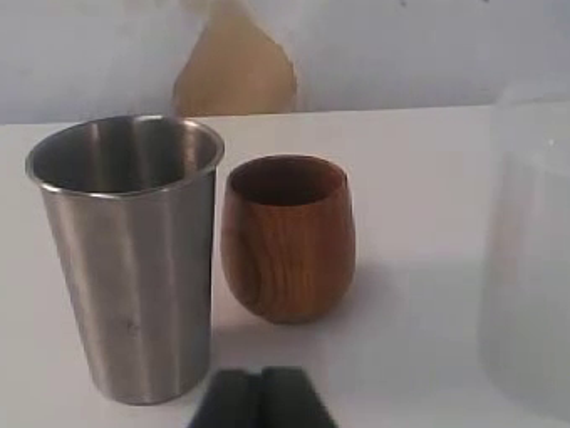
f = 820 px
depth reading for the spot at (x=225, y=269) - 47.0 centimeters.
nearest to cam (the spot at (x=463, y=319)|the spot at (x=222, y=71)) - The spot at (x=463, y=319).
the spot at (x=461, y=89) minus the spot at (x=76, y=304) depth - 38.7 centimeters.
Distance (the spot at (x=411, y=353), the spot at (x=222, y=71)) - 37.7 centimeters.
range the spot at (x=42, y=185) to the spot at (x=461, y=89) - 51.9 centimeters.
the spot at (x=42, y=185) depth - 33.2 centimeters.
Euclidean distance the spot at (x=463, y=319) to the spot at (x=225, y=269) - 13.7 centimeters.
